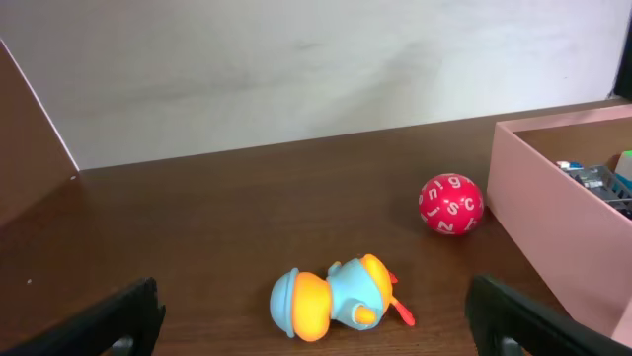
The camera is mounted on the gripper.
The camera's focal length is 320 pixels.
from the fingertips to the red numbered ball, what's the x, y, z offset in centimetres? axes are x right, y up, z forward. [13.4, 1.6, 22.3]
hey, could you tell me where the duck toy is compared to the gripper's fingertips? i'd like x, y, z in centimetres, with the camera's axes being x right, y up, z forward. [2.6, -5.8, 15.3]
